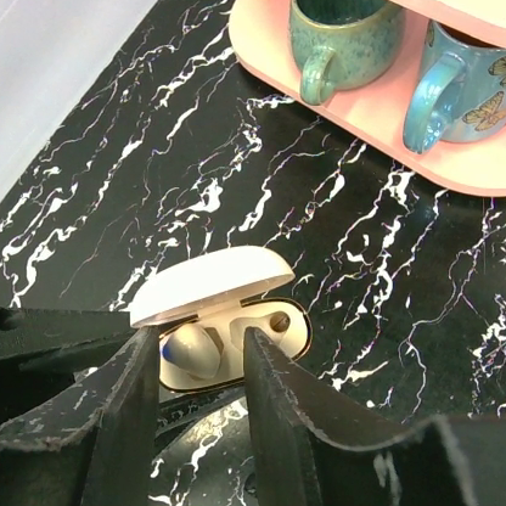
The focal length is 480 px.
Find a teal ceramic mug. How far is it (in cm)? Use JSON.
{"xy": [346, 28], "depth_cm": 39.3}
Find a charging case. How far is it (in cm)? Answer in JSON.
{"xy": [204, 292], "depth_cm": 14.3}
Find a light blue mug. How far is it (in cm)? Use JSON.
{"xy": [470, 91], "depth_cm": 35.4}
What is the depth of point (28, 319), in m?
0.153
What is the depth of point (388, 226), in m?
0.445
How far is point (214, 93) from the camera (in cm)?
55.1
